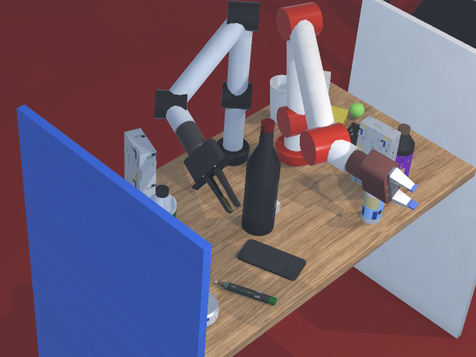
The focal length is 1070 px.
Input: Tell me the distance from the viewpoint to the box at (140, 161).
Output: It's 2.39 meters away.
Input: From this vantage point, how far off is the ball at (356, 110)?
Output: Estimated at 2.80 meters.
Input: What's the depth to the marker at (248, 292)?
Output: Estimated at 2.30 meters.
